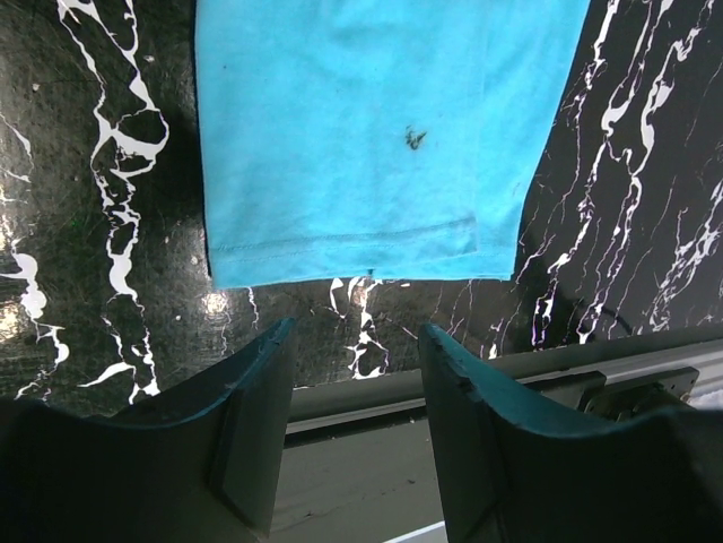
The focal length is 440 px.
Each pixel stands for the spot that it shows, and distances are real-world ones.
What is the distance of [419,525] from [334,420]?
154mm

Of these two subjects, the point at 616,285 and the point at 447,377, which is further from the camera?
the point at 616,285

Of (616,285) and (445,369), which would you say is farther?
(616,285)

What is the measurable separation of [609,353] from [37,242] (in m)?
0.438

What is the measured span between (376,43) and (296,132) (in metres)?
0.054

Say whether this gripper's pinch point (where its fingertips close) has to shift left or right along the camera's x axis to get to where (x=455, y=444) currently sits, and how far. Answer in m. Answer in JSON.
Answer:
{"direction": "right", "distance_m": 0.022}

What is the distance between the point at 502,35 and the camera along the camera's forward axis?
222mm

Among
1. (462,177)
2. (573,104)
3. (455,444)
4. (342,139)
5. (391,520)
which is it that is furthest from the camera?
(391,520)

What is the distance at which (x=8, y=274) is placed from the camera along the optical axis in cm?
17.1

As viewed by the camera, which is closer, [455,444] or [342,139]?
[455,444]

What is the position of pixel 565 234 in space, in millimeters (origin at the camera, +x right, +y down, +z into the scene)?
(144, -29, 312)

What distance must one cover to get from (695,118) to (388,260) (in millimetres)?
274

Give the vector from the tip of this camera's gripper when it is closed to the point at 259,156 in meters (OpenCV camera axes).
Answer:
(-0.044, -0.071, 0.044)

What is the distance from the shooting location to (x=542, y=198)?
288 mm

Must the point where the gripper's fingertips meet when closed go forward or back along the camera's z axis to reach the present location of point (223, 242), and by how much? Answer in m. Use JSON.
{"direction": "forward", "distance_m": 0.049}

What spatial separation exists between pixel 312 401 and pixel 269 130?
161 millimetres

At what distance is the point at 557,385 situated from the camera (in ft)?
1.250

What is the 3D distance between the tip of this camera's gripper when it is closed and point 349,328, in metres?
0.110

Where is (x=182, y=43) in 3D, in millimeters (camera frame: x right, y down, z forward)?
(-69, -89, 167)

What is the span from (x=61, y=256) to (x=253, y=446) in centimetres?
13.7

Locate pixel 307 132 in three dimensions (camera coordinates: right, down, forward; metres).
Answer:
(-0.025, -0.064, 0.198)

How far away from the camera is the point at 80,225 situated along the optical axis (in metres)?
0.176

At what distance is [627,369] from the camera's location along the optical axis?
0.432 metres

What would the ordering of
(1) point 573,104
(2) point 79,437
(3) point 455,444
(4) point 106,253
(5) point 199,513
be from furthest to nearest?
(1) point 573,104, (4) point 106,253, (3) point 455,444, (5) point 199,513, (2) point 79,437

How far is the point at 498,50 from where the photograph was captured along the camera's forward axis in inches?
8.83

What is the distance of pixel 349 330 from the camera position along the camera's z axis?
0.259 metres

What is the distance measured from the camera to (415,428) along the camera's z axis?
319mm
